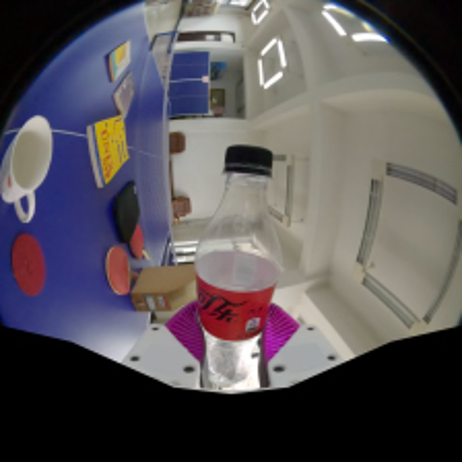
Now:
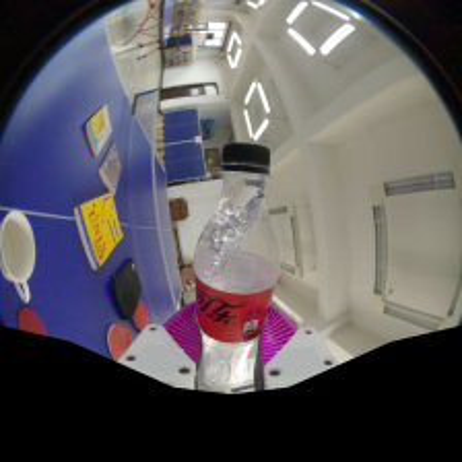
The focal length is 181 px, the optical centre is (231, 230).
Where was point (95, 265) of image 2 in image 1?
[102, 182]
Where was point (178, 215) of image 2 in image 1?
[174, 148]
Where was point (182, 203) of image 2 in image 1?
[180, 137]
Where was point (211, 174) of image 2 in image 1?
[213, 112]
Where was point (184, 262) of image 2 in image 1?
[175, 195]
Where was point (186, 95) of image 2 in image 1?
[201, 40]
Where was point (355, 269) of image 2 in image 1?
[342, 232]
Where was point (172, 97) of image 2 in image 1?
[186, 40]
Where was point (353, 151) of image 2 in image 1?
[363, 124]
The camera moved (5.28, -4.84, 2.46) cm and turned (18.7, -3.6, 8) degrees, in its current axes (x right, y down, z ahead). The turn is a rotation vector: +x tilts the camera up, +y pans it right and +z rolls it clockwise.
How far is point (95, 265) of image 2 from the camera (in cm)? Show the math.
Match in image 1: (102, 182)
Lens distortion: too large to triangulate
Depth ~ 40.9 cm
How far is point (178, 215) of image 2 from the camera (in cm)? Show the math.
Match in image 1: (174, 148)
Lens distortion: too large to triangulate
Depth ~ 562.3 cm
